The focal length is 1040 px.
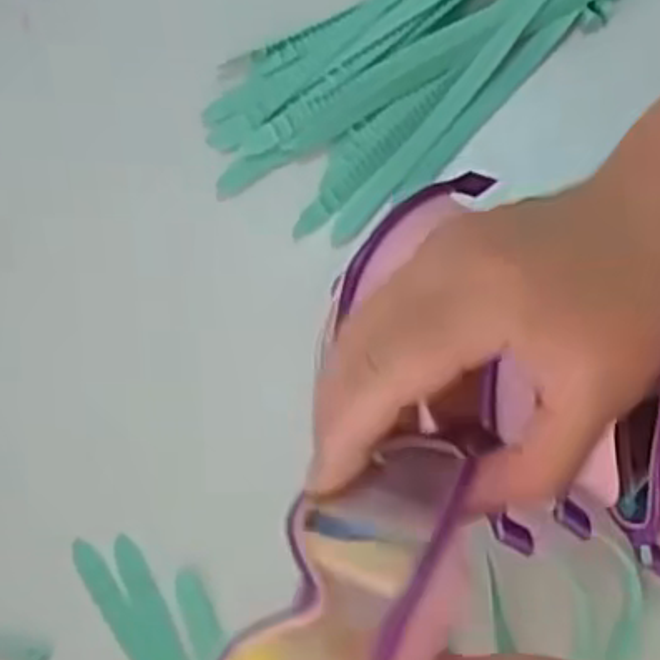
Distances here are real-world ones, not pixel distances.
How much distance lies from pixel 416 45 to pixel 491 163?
9.22 inches

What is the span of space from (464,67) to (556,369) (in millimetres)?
293

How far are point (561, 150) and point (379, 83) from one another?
269 millimetres

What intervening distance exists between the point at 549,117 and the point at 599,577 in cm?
38.4

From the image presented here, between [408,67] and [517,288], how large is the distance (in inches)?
11.13

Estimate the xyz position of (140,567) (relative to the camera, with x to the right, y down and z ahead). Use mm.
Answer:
(-89, 114, 504)

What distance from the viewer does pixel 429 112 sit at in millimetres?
553

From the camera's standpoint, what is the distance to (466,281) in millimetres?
299

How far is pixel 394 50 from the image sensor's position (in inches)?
21.58

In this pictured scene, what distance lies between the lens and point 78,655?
0.512 metres

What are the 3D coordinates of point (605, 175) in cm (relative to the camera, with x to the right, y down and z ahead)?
(9.2, -5.1, 33.9)

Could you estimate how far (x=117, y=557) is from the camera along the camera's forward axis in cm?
50.7

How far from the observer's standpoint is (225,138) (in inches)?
22.36

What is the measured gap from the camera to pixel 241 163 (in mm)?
549

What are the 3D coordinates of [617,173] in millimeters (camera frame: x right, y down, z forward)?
(95, -51, 338)

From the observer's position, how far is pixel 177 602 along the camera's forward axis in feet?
1.622

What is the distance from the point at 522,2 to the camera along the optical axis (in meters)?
0.550
